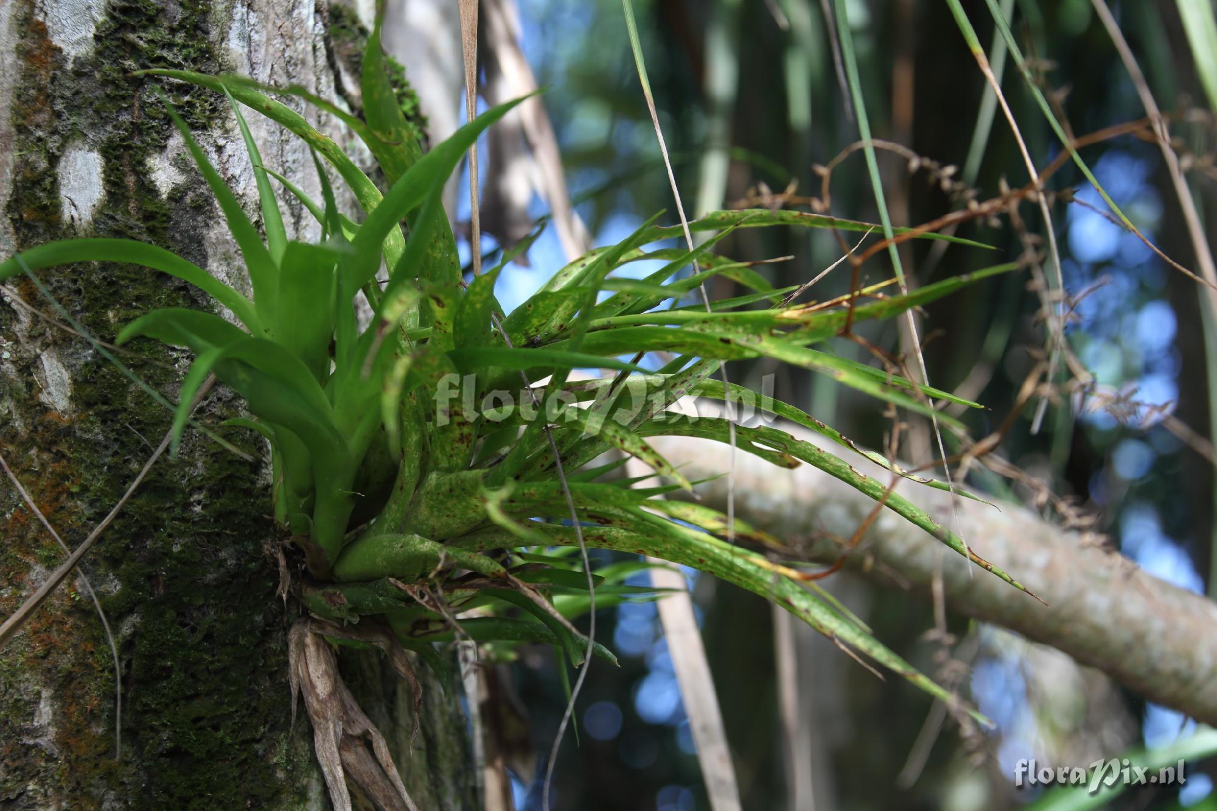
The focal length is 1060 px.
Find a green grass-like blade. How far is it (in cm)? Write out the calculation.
Position in the image: (299, 132)
Opposite edges: (158, 69), (404, 239)
Span in pixels = √((404 − 158)² + (239 − 69)²) = 299 px
Real span ≈ 10.5 cm
Distance = focal length × real span ÷ span in pixels = 1060 × 10.5 ÷ 299 = 37.2 cm
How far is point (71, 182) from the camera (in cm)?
41.5
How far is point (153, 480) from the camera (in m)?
0.404
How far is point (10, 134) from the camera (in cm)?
41.1
